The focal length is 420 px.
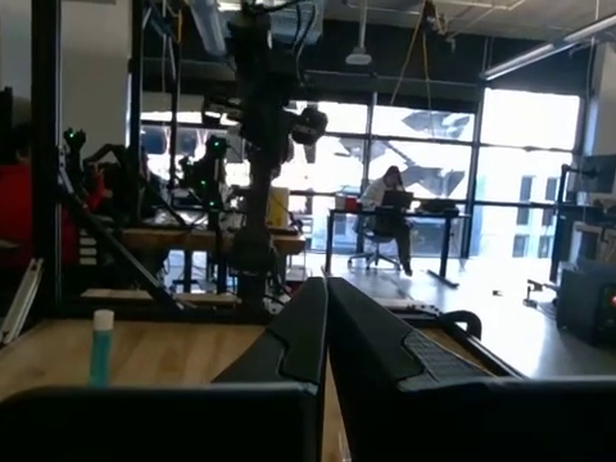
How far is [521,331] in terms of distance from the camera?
3054 mm

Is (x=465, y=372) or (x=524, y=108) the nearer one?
(x=465, y=372)

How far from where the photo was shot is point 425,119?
4.626m

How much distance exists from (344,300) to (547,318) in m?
3.888

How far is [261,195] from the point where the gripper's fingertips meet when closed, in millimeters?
575

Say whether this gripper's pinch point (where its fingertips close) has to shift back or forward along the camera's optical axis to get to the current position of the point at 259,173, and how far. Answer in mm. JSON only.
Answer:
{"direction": "forward", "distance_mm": 532}

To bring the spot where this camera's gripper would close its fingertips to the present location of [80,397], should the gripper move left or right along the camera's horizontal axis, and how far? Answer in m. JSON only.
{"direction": "left", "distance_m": 0.026}

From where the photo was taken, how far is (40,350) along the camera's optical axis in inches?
23.07

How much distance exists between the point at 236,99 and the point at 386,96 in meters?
4.285

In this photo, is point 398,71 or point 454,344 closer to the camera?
point 454,344

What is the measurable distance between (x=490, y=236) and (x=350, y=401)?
508.7cm

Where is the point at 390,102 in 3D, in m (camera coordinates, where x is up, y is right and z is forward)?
(1.410, 0.901, 4.569)

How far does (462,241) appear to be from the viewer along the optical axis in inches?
188.59

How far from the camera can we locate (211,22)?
347.7 cm

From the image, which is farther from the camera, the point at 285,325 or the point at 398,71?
the point at 398,71

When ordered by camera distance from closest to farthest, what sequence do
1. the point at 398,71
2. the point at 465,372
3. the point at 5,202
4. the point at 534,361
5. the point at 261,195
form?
the point at 465,372 < the point at 261,195 < the point at 5,202 < the point at 534,361 < the point at 398,71

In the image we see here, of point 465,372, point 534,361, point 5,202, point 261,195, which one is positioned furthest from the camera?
point 534,361

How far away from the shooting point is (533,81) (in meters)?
4.585

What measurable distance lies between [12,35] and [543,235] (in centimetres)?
551.1

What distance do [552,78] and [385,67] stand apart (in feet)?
6.020

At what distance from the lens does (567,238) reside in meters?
3.763

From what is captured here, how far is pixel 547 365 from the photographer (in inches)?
99.65

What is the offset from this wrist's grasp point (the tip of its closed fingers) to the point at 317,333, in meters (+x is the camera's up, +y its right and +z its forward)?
(-0.001, -0.005, -0.036)

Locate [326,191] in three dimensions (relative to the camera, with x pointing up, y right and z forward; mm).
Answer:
(432, 201, 4613)

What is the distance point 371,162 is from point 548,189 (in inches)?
79.77

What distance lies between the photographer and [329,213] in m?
4.402

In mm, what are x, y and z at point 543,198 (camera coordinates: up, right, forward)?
(369, 2650, 4754)
